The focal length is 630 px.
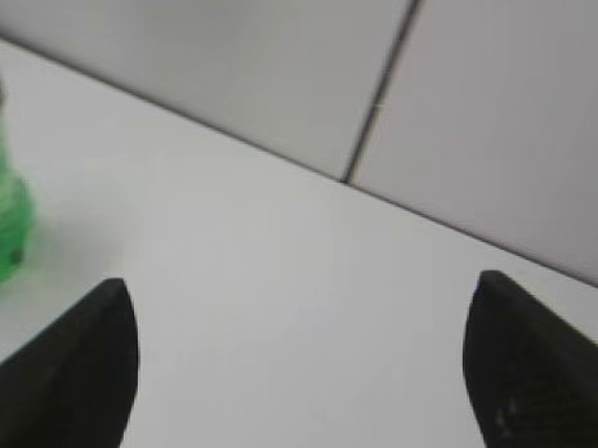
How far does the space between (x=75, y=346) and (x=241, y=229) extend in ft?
0.719

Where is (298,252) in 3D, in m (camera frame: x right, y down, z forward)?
(0.000, 0.014, 0.308)

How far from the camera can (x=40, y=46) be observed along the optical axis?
1.193 feet

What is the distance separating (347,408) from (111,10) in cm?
22.6

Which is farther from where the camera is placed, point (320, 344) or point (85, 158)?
point (85, 158)

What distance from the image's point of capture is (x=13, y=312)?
0.279m

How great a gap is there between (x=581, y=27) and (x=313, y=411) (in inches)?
7.29

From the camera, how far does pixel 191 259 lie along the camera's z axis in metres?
0.300

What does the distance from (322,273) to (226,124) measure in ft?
0.344

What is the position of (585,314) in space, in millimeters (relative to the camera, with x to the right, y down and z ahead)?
(139, 44, 308)

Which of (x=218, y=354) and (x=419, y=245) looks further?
(x=419, y=245)

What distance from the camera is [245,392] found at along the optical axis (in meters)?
0.273

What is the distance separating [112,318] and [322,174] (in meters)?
0.246

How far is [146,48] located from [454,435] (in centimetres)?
24.1

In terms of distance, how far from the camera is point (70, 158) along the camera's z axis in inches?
12.63

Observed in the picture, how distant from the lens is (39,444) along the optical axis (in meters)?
0.080

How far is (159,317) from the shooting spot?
0.285m

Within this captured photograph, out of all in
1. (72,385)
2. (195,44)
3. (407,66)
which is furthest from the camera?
(195,44)

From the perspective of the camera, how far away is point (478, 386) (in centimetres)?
11.7

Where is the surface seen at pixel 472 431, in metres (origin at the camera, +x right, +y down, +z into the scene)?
(0.074, 0.089, 0.275)

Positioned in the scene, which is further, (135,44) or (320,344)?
(135,44)

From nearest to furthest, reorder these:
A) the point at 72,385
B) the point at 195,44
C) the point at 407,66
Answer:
the point at 72,385 → the point at 407,66 → the point at 195,44

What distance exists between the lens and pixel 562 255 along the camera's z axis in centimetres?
32.3
